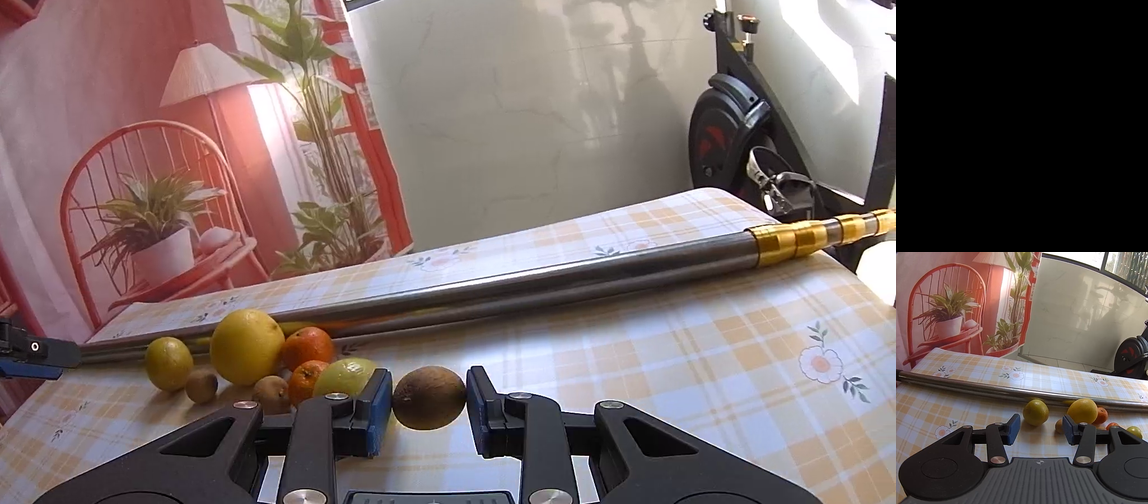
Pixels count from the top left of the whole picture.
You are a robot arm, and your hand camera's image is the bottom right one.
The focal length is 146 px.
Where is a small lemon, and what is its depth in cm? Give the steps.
Position in the image: (1036, 412)
Edges: (1026, 422), (1045, 403)
Apparent size = √((1045 - 1026)² + (422 - 403)²) = 27 px
Real size ≈ 4.7 cm
Depth = focal length × real size / apparent size = 146 × 4.7 / 27 = 25.4 cm
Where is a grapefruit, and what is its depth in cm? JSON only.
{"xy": [1082, 411], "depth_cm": 26.1}
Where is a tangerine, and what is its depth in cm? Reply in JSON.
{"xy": [1101, 416], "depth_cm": 28.6}
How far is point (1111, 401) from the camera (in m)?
0.324
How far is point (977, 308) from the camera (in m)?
0.603
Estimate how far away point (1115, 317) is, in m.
1.226
